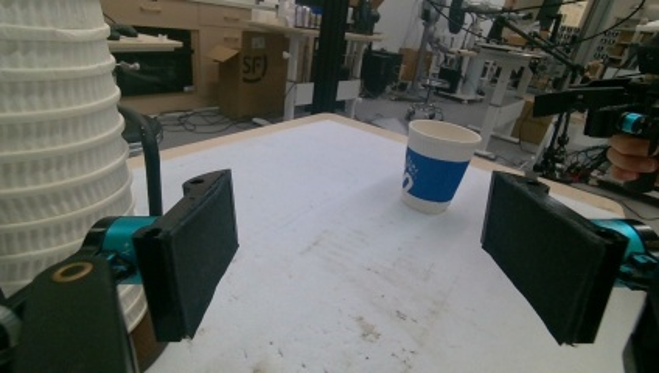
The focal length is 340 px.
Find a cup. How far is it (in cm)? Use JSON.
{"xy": [442, 143], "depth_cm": 34.3}
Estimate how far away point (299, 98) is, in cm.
229.6
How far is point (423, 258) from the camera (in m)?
0.31
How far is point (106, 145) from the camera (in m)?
0.15
